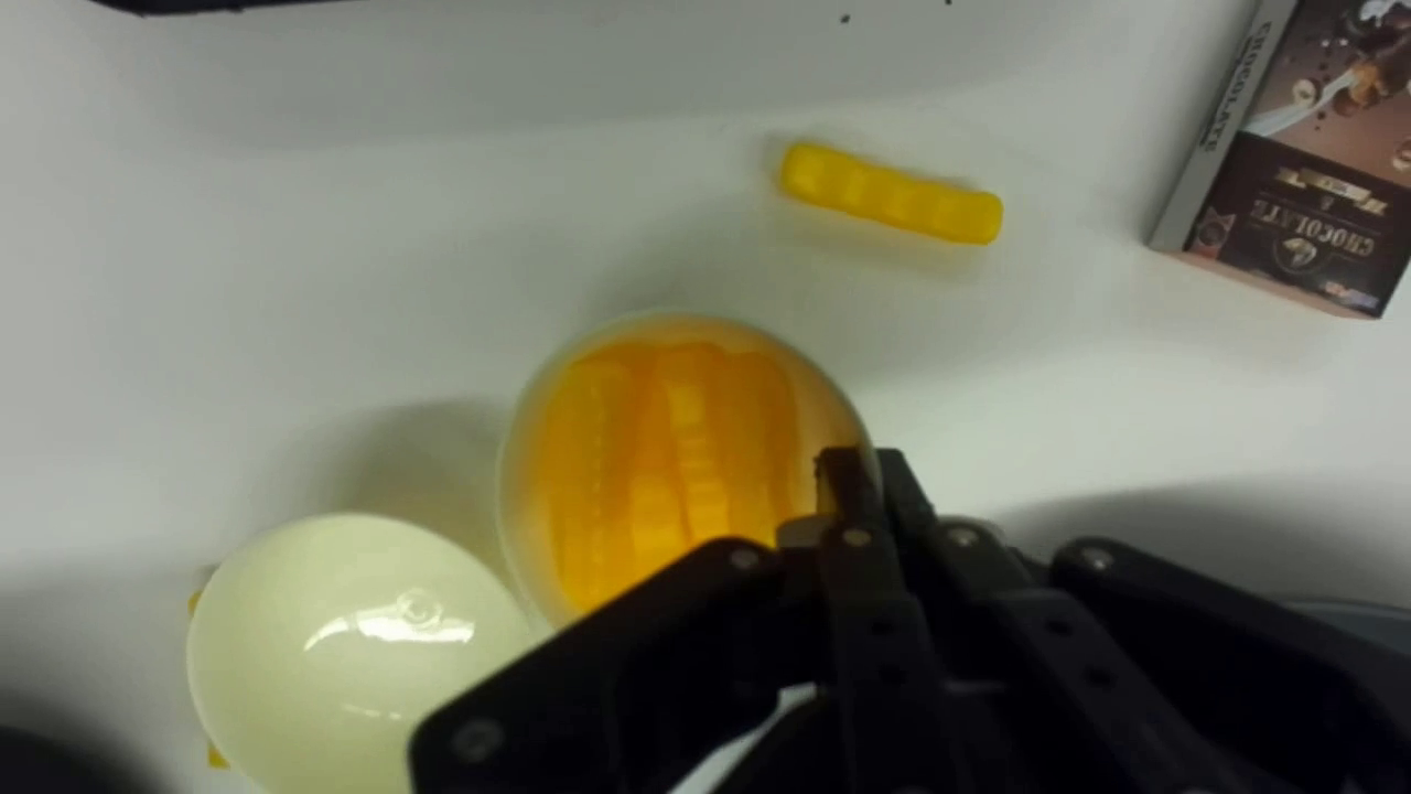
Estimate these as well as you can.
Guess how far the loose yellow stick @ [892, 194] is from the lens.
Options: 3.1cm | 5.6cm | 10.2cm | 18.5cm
18.5cm
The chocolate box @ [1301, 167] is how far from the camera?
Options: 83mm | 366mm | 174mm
174mm
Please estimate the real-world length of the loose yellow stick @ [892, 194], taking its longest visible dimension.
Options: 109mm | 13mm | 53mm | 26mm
53mm
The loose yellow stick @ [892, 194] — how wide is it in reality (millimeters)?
13mm
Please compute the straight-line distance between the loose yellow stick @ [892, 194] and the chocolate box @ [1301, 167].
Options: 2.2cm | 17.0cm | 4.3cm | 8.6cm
8.6cm
